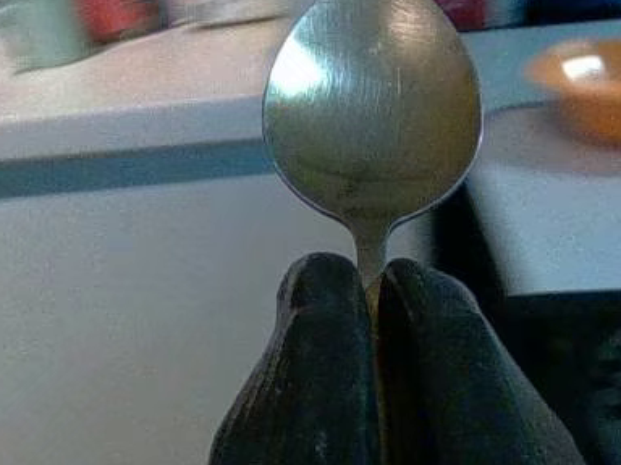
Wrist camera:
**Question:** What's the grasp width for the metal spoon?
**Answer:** roughly 1.7 in

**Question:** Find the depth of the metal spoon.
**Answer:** About 4.8 in from the camera.

